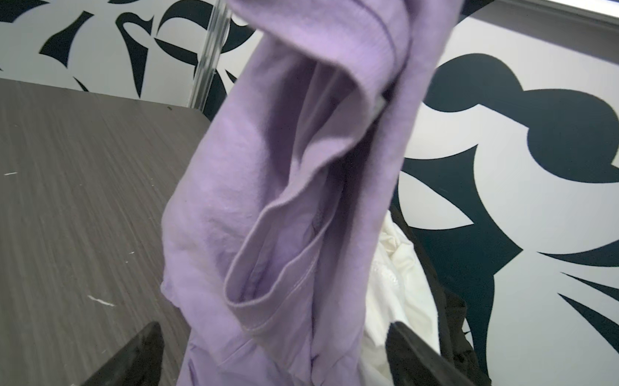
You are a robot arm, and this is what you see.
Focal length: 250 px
Q1. At what distance from the camera does the surface at column 407, row 55 appear, in millimeters? Number only.
A1. 72

Q2. For this photo, is the surface at column 49, row 63 or the surface at column 225, row 376 closer to the camera?
A2. surface at column 225, row 376

Q3. At what distance from the camera does the surface at column 399, row 53 appear, in millimeters? Number only.
A3. 69

Q4. Estimate the distance between the camera and the surface at column 119, row 133. In millimeters, please. Number only.
A4. 384

Q5. Give me the range from the camera to the surface at column 526, row 366. In millimeters, please. Number only.
A5. 350

